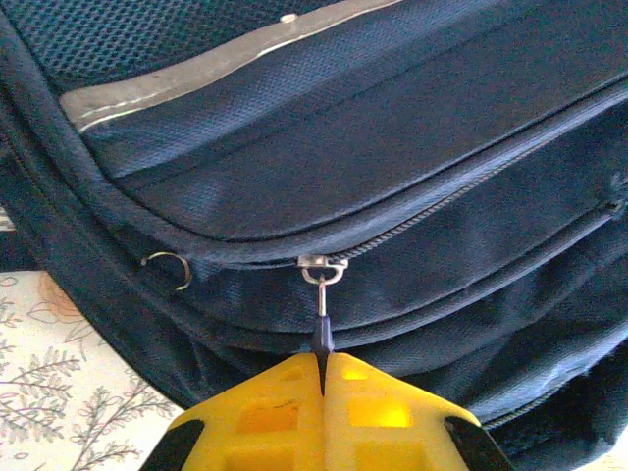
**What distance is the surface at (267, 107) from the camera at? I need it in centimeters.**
about 9.1 cm

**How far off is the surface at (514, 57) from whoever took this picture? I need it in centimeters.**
about 10.4 cm

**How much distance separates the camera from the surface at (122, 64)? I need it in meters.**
about 0.088 m

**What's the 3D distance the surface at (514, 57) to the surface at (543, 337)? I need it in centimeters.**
about 9.2 cm

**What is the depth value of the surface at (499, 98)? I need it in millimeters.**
about 99 mm

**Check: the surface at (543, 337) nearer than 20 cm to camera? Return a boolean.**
true

